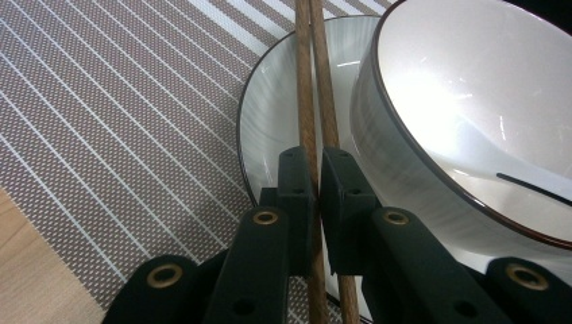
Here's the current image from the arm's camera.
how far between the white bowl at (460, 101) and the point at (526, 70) It comes to 2.9 cm.
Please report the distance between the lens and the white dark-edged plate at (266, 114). The depth is 14.9 cm.
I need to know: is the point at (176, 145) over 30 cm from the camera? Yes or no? no
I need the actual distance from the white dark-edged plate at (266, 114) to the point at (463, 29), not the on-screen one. About 9.9 cm.
